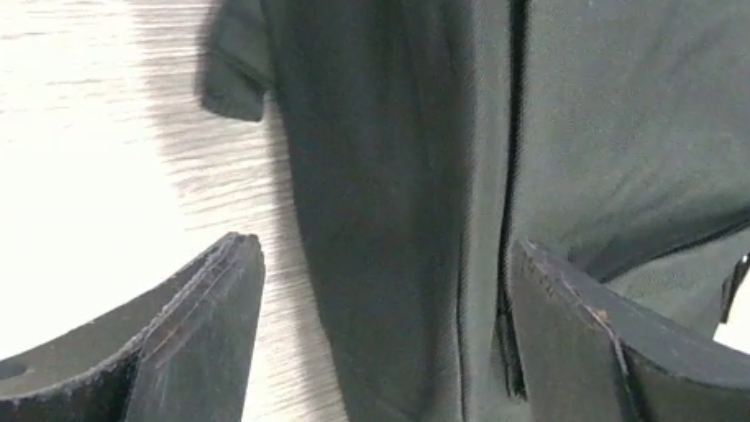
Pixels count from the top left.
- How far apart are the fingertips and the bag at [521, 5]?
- 0.084 meters
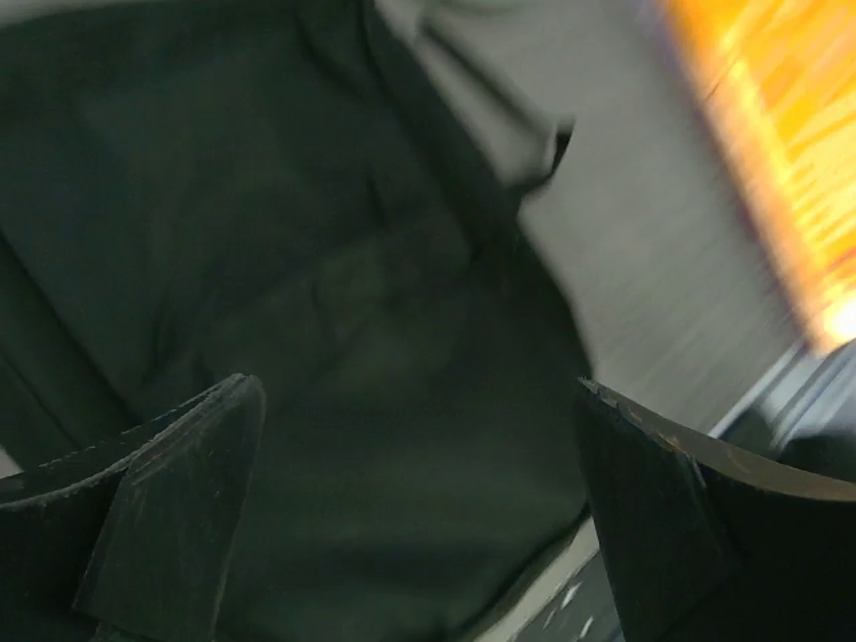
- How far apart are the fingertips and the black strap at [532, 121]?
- 0.430 meters
